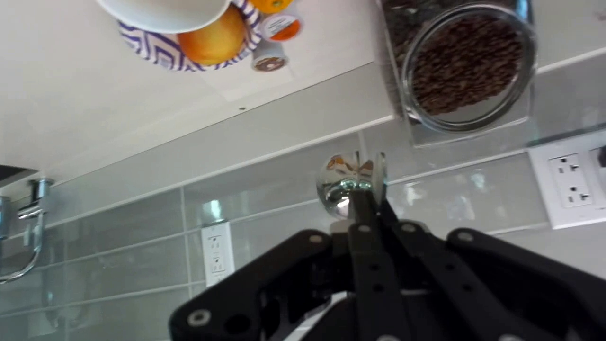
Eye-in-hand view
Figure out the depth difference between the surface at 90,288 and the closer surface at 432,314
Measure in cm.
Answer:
around 67.5 cm
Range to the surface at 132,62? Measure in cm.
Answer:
around 46.0 cm
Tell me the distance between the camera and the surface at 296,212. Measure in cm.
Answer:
around 60.5 cm
